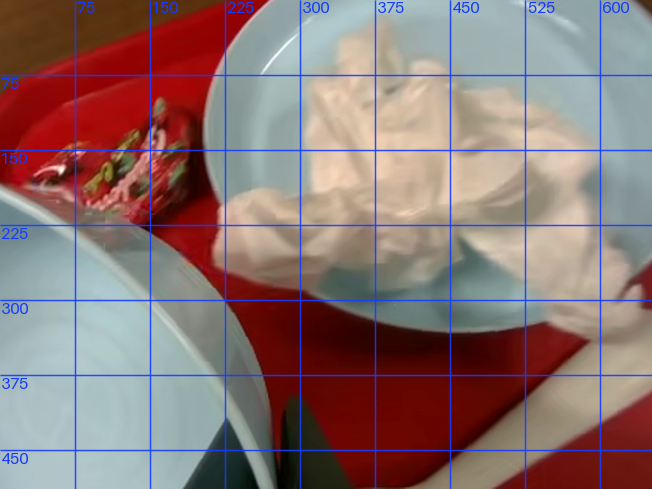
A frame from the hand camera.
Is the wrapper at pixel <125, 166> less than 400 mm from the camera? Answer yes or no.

yes

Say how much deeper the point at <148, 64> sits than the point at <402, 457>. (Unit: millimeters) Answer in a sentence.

The point at <148, 64> is more remote from the camera than the point at <402, 457> by 71 mm.

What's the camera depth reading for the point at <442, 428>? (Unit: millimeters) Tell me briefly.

The point at <442, 428> is at a depth of 173 mm.

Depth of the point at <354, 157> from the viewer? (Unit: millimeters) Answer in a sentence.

Looking through the camera, the point at <354, 157> is about 183 mm away.

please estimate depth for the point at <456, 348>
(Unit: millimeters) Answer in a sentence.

The photo places the point at <456, 348> at a depth of 184 mm.

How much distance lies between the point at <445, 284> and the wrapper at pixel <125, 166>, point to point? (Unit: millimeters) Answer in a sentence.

The distance separating the point at <445, 284> and the wrapper at pixel <125, 166> is roughly 144 mm.

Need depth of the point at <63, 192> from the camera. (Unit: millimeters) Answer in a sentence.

Looking through the camera, the point at <63, 192> is about 205 mm away.

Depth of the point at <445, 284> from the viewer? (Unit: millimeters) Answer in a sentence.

From the viewpoint of this photo, the point at <445, 284> is 190 mm away.

